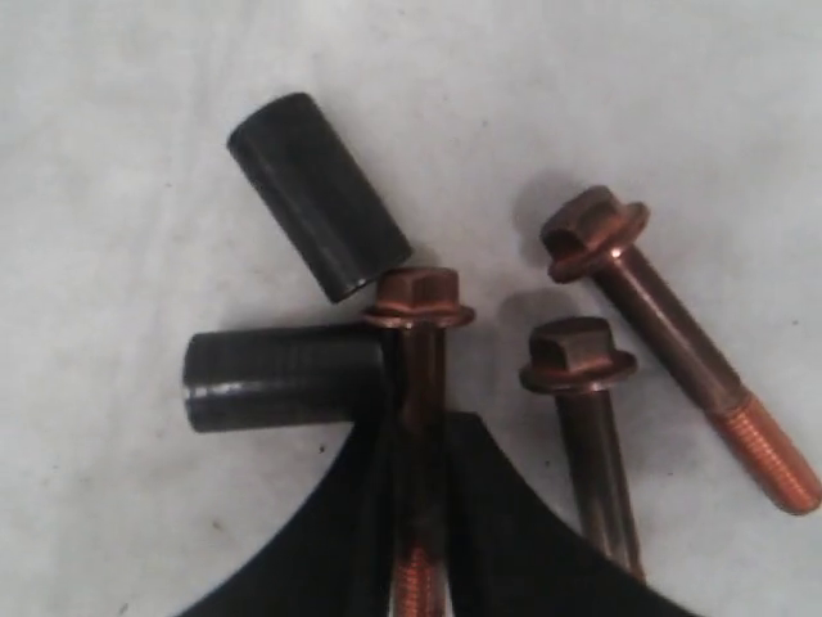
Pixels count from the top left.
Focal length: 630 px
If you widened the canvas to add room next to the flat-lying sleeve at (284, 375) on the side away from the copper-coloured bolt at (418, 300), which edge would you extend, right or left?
Left

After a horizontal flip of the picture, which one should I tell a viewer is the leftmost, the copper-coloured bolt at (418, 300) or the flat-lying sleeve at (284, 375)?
The copper-coloured bolt

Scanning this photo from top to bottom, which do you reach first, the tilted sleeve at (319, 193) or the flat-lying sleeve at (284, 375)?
The tilted sleeve

